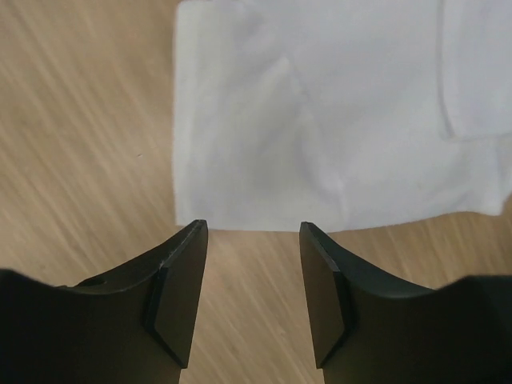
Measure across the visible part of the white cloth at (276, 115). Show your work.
True size ≈ 21.5 cm
Opposite edges: (174, 115), (449, 115)
Apparent size = 449 − 174 = 275 px
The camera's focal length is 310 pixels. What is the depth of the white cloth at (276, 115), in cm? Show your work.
Depth = focal length × true size / apparent size = 310 × 21.5 / 275 = 24.2 cm
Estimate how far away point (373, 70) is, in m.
0.24
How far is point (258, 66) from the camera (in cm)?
22.9
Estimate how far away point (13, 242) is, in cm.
24.3
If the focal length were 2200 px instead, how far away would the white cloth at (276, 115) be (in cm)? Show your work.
Depth = focal length × true size / apparent size = 2200 × 21.5 / 275 = 172.0 cm
